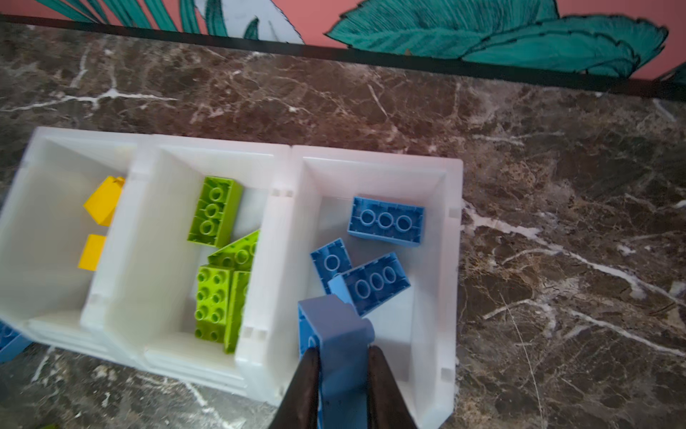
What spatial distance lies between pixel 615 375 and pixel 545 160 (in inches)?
6.83

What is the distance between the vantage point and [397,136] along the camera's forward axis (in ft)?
0.831

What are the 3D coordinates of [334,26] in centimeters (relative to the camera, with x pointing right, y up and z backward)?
(-0.7, 22.2, -29.2)

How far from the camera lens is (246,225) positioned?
0.251 metres

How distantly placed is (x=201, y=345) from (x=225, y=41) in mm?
356

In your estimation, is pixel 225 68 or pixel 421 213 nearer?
pixel 421 213

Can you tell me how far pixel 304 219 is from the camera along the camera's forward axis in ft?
0.616

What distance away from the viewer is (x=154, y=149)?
0.193 meters

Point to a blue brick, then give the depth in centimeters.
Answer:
[334,326], 9.1 centimeters

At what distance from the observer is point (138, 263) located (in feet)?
0.609

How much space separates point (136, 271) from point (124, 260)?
0.040 ft

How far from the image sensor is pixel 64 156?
227 mm

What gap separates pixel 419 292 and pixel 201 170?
8.73 inches

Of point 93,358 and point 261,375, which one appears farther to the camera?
point 93,358

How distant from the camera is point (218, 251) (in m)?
0.232

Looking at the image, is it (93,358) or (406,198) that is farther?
(93,358)

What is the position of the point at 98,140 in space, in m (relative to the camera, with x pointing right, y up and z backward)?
(-0.205, 0.065, -0.204)

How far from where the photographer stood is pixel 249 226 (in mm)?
250
